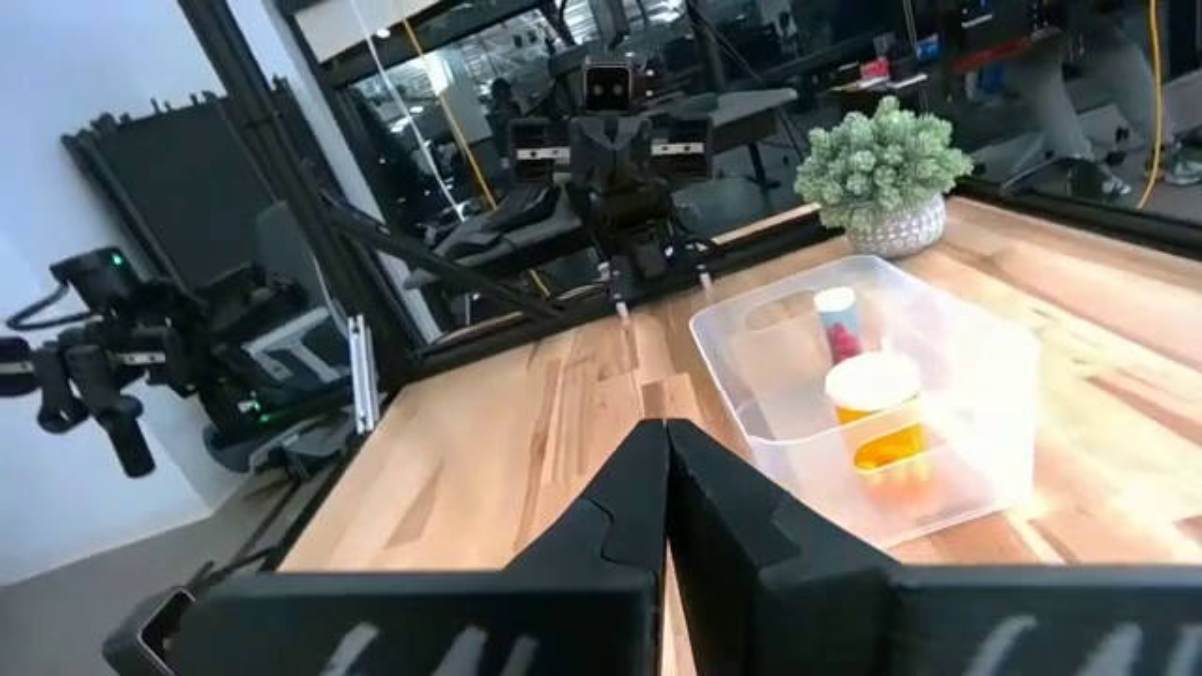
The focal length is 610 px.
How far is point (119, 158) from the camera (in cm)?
255.4
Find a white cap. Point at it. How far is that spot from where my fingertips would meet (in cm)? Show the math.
Where the fingertips would meet: pixel (672, 441), depth ≈ 10.9 cm
White cap: pixel (874, 382), depth ≈ 30.7 cm
Forward = object depth − fingertip depth = 30.7 − 10.9 = 19.8 cm
Right of the fingertips ≈ 12.1 cm
Down from the fingertips ≈ 0.4 cm
Straight-line distance = √(forward² + right² + down²) = √(19.8² + 12.1² + 0.4²) = 23.2 cm
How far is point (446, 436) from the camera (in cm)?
59.7
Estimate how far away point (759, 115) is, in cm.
105.2
